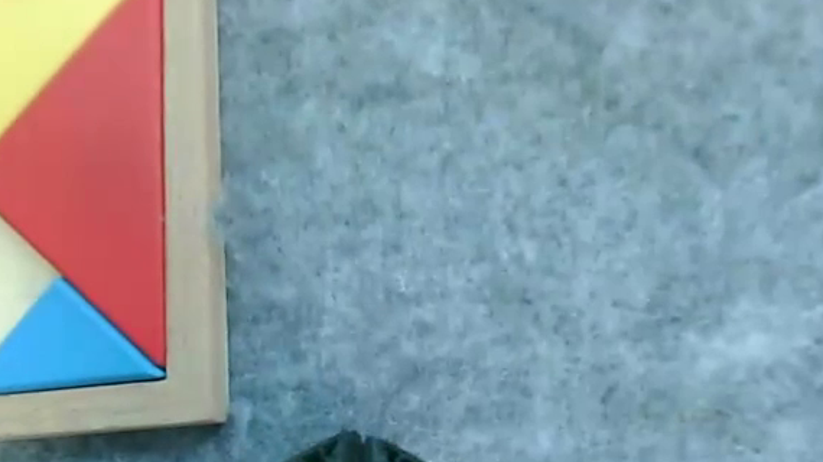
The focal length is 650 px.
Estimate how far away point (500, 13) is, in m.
0.15
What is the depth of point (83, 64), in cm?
15.3
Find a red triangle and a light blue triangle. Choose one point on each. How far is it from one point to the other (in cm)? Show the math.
Red triangle: pixel (72, 175), depth: about 14.9 cm
Light blue triangle: pixel (62, 345), depth: about 14.4 cm
Difference across the image: about 3.9 cm
Depth difference = 14.9 - 14.4 = 0.5 cm
Distance = sqrt(difference across the image^2 + depth difference^2) = sqrt(3.9^2 + 0.5^2) = 3.9 cm
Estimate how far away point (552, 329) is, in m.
0.14
